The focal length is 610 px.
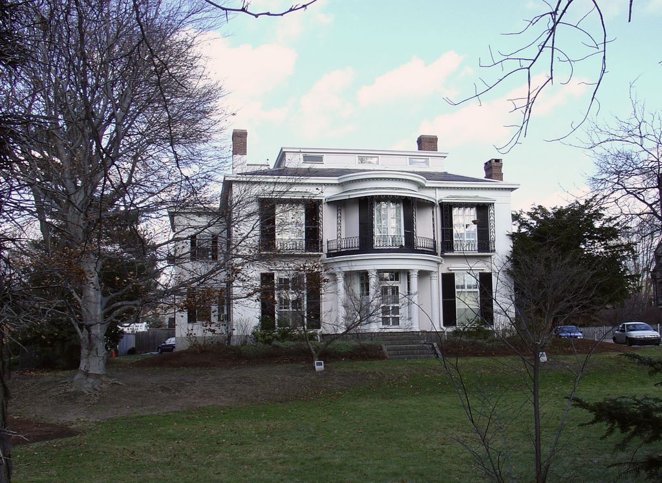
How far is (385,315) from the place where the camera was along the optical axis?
24703 mm

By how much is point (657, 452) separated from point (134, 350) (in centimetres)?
3933

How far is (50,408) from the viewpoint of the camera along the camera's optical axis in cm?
1498

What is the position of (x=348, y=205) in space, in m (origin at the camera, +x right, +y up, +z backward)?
(0.79, 1.68, -28.38)

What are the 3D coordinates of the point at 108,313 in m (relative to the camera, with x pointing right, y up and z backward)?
(-7.50, -2.44, -20.61)

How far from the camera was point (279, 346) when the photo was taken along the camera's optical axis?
22594 mm

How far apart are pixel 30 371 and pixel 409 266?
15842 millimetres

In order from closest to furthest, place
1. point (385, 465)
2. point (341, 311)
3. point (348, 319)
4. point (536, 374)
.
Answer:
point (536, 374) → point (385, 465) → point (348, 319) → point (341, 311)

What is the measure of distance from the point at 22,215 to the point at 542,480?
5.35 meters

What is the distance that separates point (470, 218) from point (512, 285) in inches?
205

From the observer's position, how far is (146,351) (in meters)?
44.8

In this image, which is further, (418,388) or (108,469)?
(418,388)

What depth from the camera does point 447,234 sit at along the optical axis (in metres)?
29.7

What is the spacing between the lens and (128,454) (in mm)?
10250

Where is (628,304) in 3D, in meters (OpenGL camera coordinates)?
(14.21, -3.02, -29.20)

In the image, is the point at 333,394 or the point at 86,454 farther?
the point at 333,394

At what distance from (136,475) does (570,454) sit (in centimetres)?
642

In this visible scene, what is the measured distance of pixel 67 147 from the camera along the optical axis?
34.7ft

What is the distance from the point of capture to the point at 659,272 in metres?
8.20

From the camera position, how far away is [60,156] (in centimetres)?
1256

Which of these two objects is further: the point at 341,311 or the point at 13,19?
the point at 341,311

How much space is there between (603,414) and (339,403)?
30.9 ft

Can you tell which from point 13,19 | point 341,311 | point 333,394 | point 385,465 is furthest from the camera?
point 341,311
